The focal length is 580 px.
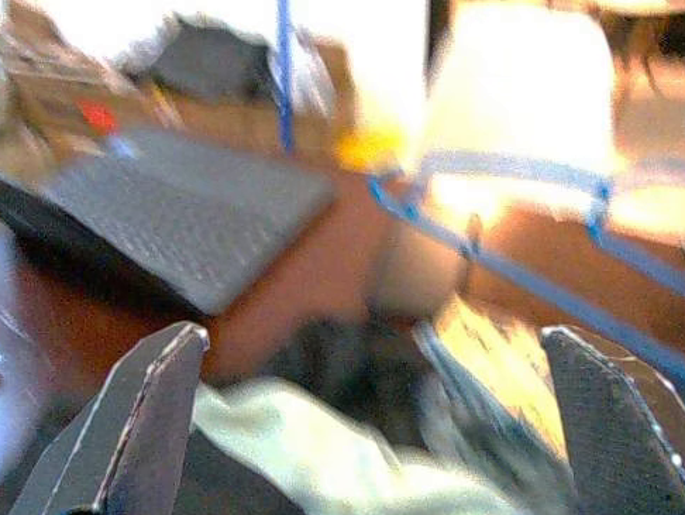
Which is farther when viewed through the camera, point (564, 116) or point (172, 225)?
point (564, 116)

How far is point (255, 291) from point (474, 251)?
19.7cm

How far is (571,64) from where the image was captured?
85.0cm

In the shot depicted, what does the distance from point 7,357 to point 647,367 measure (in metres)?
0.51

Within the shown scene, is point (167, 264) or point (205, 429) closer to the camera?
point (205, 429)

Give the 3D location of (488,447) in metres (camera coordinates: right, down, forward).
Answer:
(0.080, 0.104, 0.313)

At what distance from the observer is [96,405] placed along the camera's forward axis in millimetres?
79

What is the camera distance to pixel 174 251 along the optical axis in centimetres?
53.6

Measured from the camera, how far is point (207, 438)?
244mm

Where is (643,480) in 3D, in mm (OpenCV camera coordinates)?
(40, 30, 76)

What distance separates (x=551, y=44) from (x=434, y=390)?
2.353 feet

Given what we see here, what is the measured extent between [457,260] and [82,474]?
1.515 ft

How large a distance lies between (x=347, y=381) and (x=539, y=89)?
0.73m

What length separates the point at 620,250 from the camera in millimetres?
506

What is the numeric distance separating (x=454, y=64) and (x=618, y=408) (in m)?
0.93

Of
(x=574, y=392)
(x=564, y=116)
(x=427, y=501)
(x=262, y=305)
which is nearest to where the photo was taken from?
(x=574, y=392)

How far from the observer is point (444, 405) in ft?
1.02

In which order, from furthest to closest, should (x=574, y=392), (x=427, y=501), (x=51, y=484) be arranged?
(x=427, y=501) > (x=574, y=392) > (x=51, y=484)

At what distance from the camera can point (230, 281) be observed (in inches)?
19.62

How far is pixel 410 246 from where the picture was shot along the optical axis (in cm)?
52.8

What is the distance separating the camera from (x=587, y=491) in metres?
0.09

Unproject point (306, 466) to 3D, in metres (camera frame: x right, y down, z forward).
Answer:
(-0.014, 0.081, 0.221)

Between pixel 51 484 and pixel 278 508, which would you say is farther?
pixel 278 508
